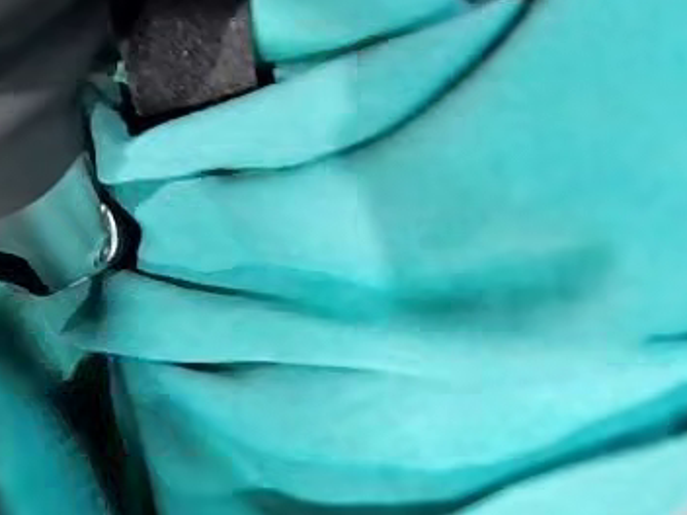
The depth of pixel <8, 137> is 0.06 m.
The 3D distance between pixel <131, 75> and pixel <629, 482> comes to 0.08 m.
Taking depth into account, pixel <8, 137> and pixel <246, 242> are 0.03 m apart.
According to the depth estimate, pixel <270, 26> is 0.07 m from the camera.
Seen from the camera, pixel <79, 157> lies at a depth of 0.07 m.
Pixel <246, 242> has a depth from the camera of 0.08 m.
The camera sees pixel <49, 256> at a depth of 0.08 m.
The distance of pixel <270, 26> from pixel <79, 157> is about 0.03 m.
